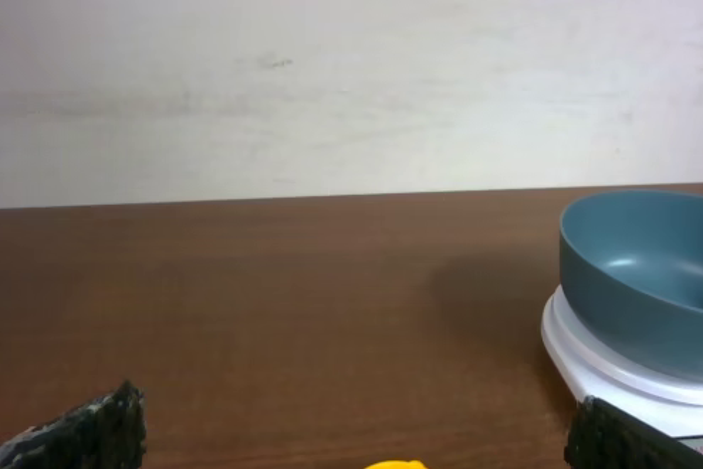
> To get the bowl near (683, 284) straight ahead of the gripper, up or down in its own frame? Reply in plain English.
In gripper coordinates, the vertical direction toward the bowl near (683, 284) is down.
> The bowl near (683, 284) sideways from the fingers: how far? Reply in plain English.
Taken left-right from the claw, the bowl near (683, 284) is located 25.0 cm right.
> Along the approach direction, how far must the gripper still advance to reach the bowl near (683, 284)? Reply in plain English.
The forward offset of the bowl near (683, 284) from the gripper's fingertips along the gripper's pointing direction is 24.0 cm.
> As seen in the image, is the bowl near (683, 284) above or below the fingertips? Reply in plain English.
The bowl near (683, 284) appears above the fingertips in the image.
